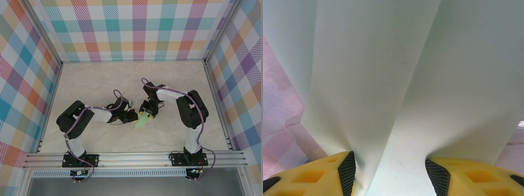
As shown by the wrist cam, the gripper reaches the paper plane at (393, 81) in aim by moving up.
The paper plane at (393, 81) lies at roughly 49 millimeters from the camera.
